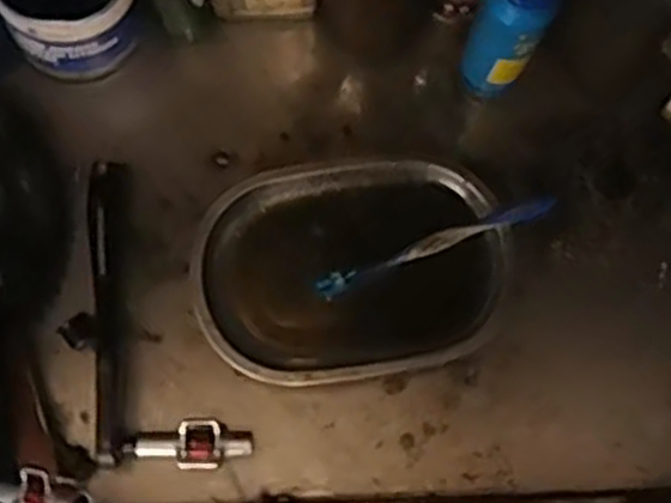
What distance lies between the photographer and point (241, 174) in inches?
25.96

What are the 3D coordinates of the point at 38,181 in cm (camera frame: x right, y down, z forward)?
(-21.0, -5.0, 63.6)

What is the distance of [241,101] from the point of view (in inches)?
26.98

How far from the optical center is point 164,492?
0.598m

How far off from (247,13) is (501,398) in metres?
0.340

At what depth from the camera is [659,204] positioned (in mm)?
652

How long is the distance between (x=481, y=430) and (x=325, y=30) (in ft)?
1.057

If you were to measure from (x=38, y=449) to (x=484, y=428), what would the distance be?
0.984 feet

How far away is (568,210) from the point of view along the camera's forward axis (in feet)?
2.141

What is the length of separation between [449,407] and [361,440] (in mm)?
66

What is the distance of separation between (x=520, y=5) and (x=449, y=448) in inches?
11.61

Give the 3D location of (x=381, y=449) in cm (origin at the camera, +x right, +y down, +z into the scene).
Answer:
(3.1, 13.5, 61.3)

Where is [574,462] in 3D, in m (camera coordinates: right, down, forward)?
(0.165, 0.146, 0.622)

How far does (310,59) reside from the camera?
69.3cm

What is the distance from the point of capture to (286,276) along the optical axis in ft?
2.110

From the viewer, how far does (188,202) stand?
669mm

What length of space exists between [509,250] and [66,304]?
0.319 m

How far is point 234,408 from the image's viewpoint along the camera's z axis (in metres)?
0.620
